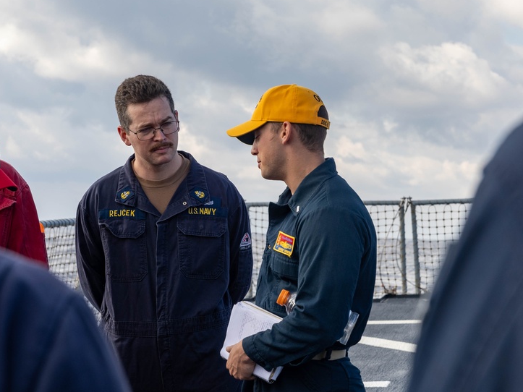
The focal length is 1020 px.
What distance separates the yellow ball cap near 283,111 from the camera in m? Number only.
2.65
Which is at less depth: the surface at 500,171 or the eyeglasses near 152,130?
surface at 500,171
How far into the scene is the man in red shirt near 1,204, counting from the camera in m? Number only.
2.78
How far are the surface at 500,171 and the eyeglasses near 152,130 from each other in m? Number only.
1.70
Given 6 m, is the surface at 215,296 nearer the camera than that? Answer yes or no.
Yes
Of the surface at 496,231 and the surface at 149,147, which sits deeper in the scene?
surface at 149,147
